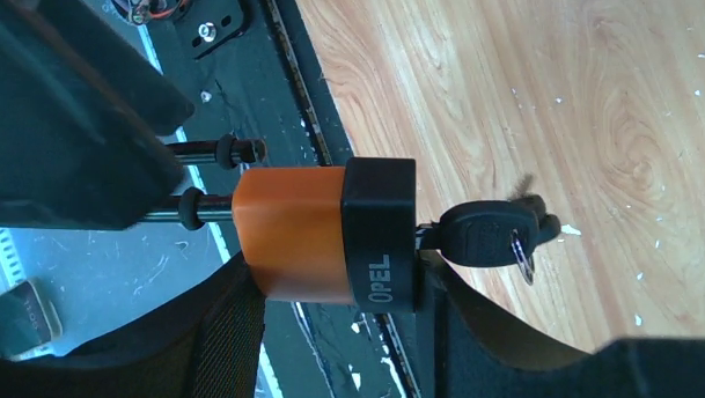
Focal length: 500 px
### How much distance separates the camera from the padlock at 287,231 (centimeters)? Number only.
11.2

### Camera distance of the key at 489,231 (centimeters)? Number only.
11.8

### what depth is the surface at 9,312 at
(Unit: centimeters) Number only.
60.7

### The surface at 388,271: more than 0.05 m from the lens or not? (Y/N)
Y

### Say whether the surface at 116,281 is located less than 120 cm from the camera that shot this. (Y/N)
Y

